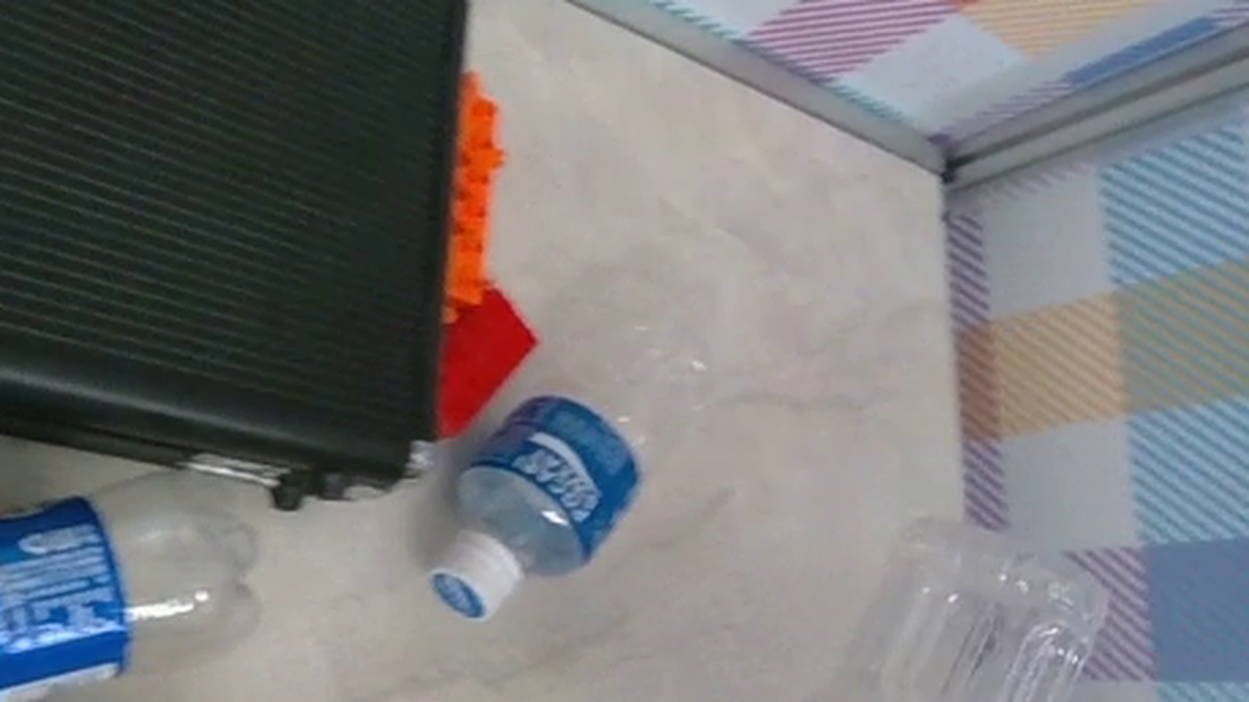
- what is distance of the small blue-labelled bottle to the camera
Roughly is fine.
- 41 cm.
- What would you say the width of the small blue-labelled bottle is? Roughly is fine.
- 6 cm.
